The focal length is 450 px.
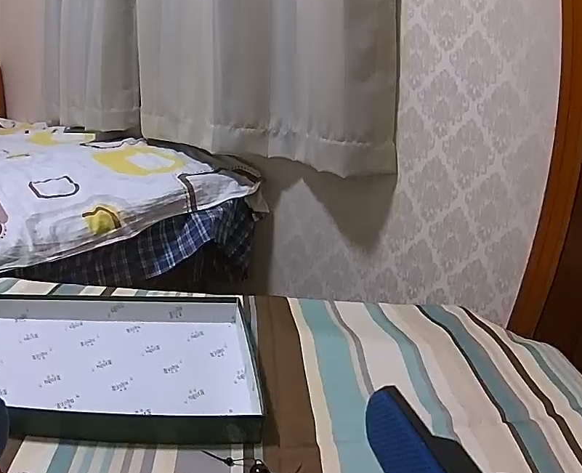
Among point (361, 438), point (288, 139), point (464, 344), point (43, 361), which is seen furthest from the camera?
point (288, 139)

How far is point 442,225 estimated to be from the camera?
0.940 m

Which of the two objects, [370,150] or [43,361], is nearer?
[43,361]

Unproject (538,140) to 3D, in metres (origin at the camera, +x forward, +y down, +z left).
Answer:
(0.767, -0.191, -0.498)

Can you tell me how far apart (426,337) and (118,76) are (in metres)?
1.291

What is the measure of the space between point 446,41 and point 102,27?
108.6 cm

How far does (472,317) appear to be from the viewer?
672 millimetres

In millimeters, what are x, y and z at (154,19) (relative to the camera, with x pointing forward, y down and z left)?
(1206, -677, 381)

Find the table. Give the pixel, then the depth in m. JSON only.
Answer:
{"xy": [417, 357], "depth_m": 0.518}

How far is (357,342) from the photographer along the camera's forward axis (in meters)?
0.532

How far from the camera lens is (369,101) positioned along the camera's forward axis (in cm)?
90.7

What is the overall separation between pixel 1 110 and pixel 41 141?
1.339 meters

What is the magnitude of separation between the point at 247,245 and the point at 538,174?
31.52 inches

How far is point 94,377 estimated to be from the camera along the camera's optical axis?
0.407m

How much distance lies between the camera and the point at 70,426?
31.5cm

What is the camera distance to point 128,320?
1.686 ft

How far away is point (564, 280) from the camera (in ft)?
2.646

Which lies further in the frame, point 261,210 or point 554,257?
point 261,210
